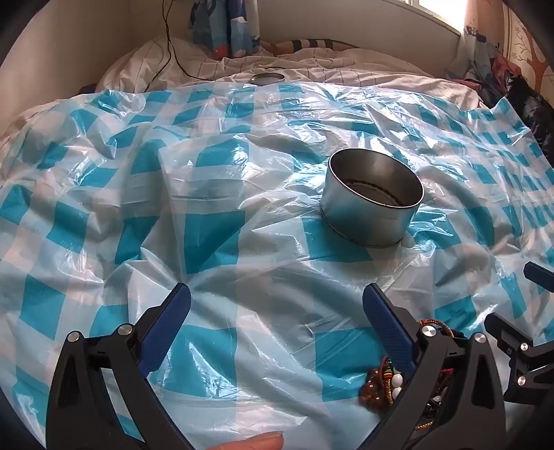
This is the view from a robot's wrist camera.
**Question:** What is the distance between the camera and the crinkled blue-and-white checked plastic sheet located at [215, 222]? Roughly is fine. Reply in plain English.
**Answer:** Looking through the camera, the crinkled blue-and-white checked plastic sheet located at [215, 222] is about 0.18 metres away.

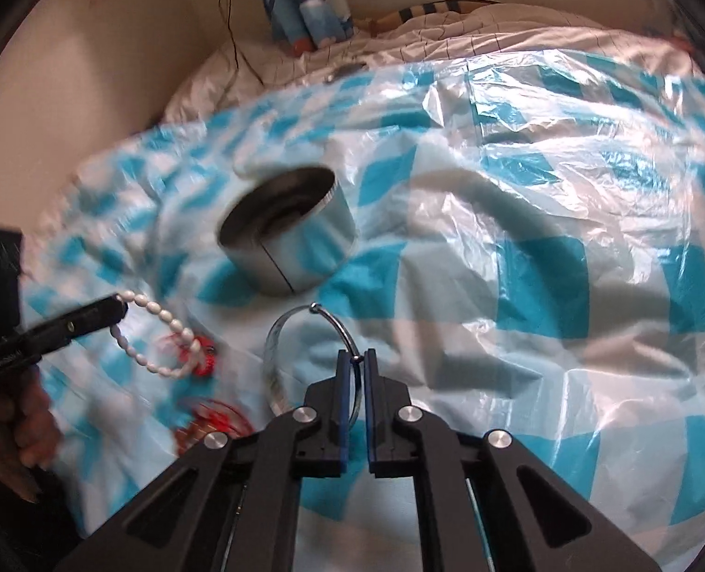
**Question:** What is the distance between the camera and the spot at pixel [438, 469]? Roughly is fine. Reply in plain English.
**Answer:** Looking through the camera, the spot at pixel [438, 469] is about 0.06 metres away.

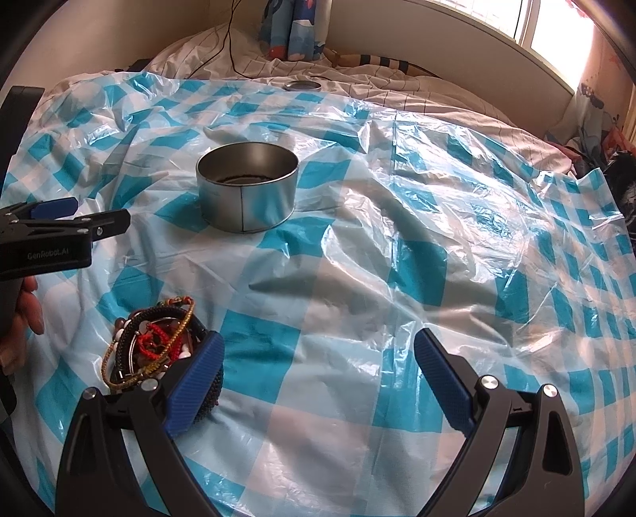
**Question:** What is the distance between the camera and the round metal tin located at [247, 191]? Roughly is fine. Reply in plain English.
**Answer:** Looking through the camera, the round metal tin located at [247, 191] is about 0.18 metres away.

